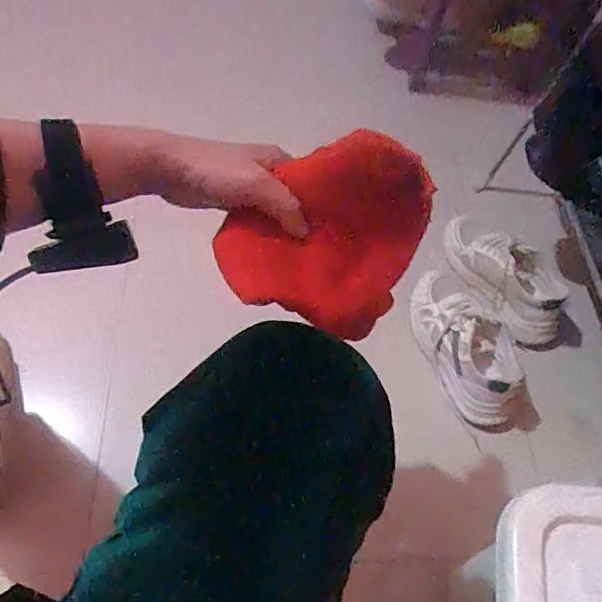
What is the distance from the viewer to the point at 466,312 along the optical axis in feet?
2.601

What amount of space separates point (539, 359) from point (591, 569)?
0.454m

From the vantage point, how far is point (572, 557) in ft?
1.458

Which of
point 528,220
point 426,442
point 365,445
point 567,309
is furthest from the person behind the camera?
point 528,220

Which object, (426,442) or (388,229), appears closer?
(388,229)

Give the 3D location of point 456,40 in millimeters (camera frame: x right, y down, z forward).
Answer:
(342, -573, 1196)

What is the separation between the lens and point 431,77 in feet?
4.095

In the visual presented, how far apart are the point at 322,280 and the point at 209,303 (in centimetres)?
19.5

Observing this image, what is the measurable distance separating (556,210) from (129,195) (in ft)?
2.583

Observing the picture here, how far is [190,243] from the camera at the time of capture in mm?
483

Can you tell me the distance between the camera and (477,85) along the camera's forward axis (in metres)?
1.279

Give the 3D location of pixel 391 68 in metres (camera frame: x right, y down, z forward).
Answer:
(0.205, -0.526, 1.230)

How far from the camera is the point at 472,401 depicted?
0.767 meters

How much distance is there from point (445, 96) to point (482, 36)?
0.149 m

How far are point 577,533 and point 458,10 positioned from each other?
3.499 feet

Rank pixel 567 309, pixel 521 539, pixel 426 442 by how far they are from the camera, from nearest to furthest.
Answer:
1. pixel 521 539
2. pixel 426 442
3. pixel 567 309

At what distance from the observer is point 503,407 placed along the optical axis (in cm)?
75.6

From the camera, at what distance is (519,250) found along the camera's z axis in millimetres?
866

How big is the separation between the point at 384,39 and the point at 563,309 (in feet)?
2.367

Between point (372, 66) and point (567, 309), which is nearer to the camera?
point (567, 309)

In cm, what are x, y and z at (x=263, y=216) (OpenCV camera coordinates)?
(-2.7, -6.1, 39.4)

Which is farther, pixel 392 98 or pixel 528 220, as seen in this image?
pixel 392 98

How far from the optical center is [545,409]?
2.760 ft
